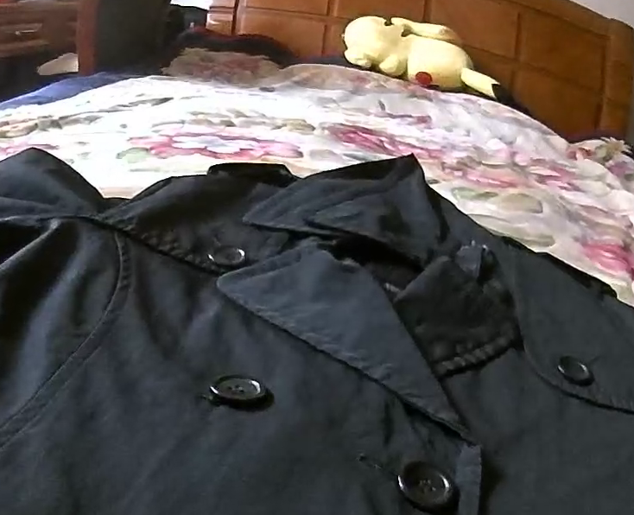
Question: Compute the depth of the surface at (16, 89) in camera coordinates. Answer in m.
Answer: 1.44 m

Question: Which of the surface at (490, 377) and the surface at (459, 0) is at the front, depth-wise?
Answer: the surface at (490, 377)

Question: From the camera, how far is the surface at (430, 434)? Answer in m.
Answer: 0.20 m

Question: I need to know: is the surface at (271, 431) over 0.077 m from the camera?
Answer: yes

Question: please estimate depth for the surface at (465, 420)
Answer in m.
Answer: 0.22 m

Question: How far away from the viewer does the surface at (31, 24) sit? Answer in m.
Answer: 1.43 m

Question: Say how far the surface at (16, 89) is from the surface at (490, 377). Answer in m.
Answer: 1.66 m

